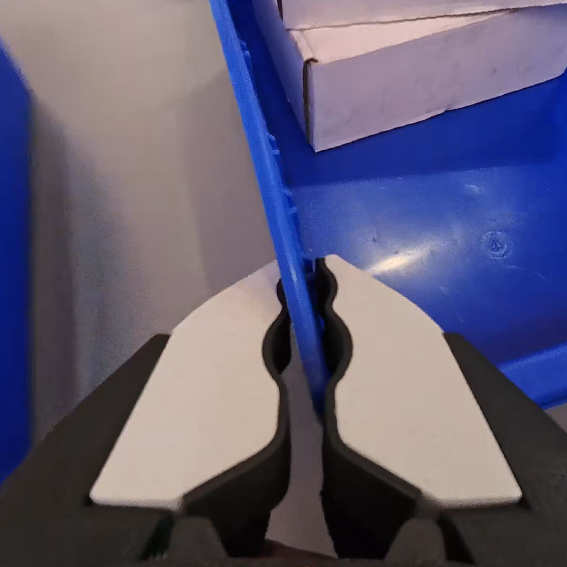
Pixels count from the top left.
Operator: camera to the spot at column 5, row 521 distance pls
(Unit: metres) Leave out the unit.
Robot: 0.062
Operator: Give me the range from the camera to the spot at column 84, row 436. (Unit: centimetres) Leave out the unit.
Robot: 7.4
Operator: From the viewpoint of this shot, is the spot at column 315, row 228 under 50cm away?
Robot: yes
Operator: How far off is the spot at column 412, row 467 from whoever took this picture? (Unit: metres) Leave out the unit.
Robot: 0.065
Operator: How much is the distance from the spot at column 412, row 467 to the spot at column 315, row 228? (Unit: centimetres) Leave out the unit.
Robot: 16.4
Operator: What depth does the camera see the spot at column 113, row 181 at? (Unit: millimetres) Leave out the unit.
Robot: 277
